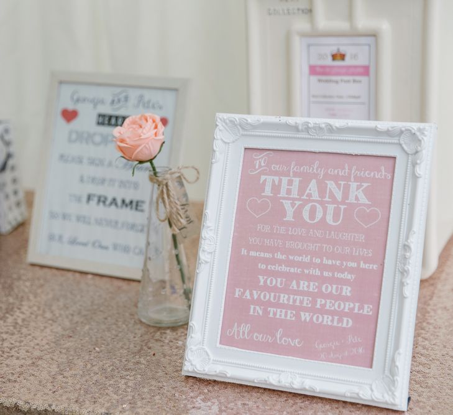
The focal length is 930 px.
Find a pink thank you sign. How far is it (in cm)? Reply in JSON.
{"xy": [309, 255], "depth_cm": 108.8}
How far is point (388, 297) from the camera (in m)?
1.058
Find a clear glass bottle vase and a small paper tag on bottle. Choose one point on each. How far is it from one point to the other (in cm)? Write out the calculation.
Clear glass bottle vase: pixel (164, 270), depth: about 127.0 cm
Small paper tag on bottle: pixel (186, 209), depth: about 123.6 cm
Gap across the image: about 8.9 cm
Depth gap = 127.0 - 123.6 = 3.4 cm
Distance = sqrt(gap across the image^2 + depth gap^2) = sqrt(8.9^2 + 3.4^2) = 9.5 cm
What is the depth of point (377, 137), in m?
1.083
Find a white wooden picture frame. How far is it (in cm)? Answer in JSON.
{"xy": [99, 171], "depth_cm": 139.7}
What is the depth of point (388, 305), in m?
1.057
